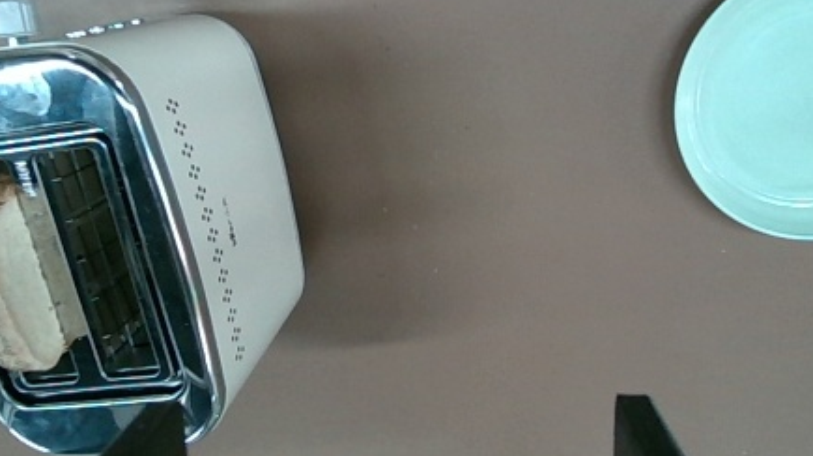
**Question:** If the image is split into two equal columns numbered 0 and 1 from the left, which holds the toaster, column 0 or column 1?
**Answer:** column 0

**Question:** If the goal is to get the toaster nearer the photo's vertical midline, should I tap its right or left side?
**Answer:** left

